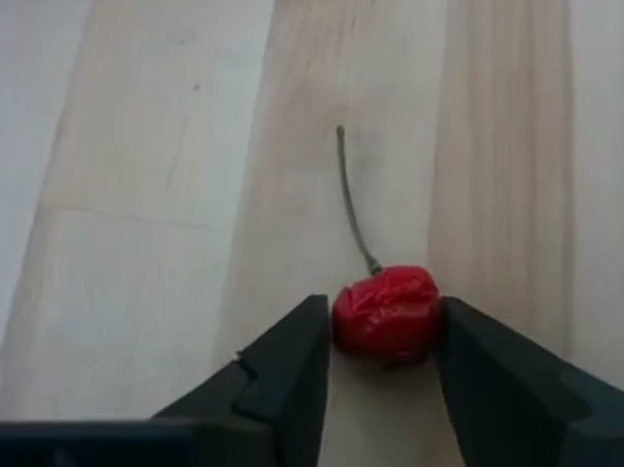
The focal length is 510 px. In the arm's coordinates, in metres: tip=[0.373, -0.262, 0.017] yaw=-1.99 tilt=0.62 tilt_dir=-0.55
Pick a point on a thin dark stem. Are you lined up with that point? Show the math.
Thin dark stem: pixel (353, 210)
Spot straight below the gripper: (383, 317)
Error right in the image ≈ -0.005 m
Error up in the image ≈ 0.024 m
Image right, in the arm's axes = (cos(yaw), sin(yaw)) = (cos(-1.99), sin(-1.99)) = (-0.407, -0.913)
Image up, in the arm's axes = (-sin(yaw), cos(yaw)) = (0.913, -0.407)
Move = error right × image right + error up × image up = -0.005 × (-0.407, -0.913) + 0.024 × (0.913, -0.407) = (0.024, -0.005) m
Goal = tip + move = (0.373, -0.262) + (0.024, -0.005) = (0.397, -0.267) m
Length of the move = √(0.024² + (-0.005)²) = 0.025 m
Lined up (within 0.02 m)? 0.025 ≥ 0.02, so no
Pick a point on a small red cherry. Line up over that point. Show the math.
Small red cherry: pixel (383, 315)
Spot straight below the gripper: (383, 317)
Error right in the image ≈ -0.001 m
Error up in the image ≈ 0.000 m
Image right, in the arm's axes = (cos(yaw), sin(yaw)) = (cos(-1.99), sin(-1.99)) = (-0.407, -0.913)
Image up, in the arm's axes = (-sin(yaw), cos(yaw)) = (0.913, -0.407)
Move = error right × image right + error up × image up = -0.001 × (-0.407, -0.913) + 0.000 × (0.913, -0.407) = (0.000, 0.001) m
Goal = tip + move = (0.373, -0.262) + (0.000, 0.001) = (0.373, -0.261) m
Length of the move = √(0.000² + 0.001²) = 0.001 m
Lined up to begin with (within 0.02 m)? 0.001 < 0.02, so yes
